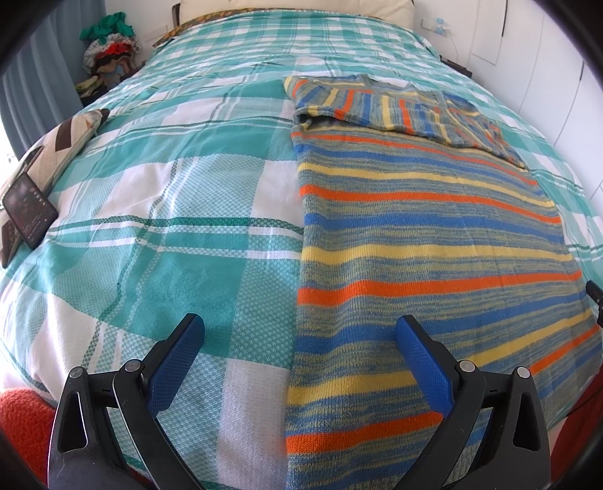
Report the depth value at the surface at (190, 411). 8.0cm
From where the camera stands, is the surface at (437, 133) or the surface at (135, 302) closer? the surface at (135, 302)
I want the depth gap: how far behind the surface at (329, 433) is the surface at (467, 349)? 2.6cm
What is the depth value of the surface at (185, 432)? 7.3cm
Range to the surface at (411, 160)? 19.5cm
